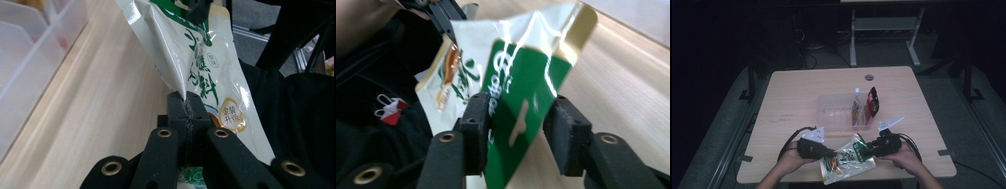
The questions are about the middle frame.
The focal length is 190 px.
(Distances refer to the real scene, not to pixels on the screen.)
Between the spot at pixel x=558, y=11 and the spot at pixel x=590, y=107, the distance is 10.2 centimeters.
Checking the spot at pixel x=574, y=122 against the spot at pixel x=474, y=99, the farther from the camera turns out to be the spot at pixel x=474, y=99.
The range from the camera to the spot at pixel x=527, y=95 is 8.6 centimeters.
